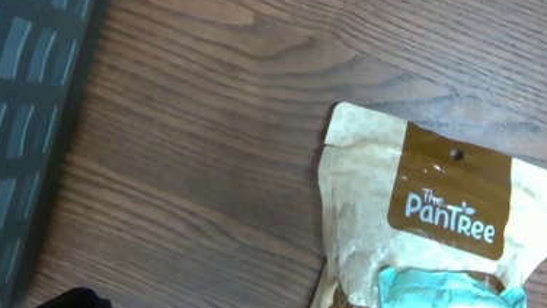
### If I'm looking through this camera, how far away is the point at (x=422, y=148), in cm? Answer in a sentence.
The estimated depth of the point at (x=422, y=148) from the camera is 26.2 cm.

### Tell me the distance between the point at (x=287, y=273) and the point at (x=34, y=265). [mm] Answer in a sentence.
A string stretched from the point at (x=287, y=273) to the point at (x=34, y=265) would measure 158 mm.

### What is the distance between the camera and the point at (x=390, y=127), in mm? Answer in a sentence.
The camera sees the point at (x=390, y=127) at a depth of 267 mm.

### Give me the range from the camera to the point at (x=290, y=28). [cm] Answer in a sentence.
The point at (x=290, y=28) appears at a camera distance of 28.8 cm.

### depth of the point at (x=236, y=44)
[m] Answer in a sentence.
The point at (x=236, y=44) has a depth from the camera of 0.293 m.

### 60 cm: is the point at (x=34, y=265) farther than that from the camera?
no

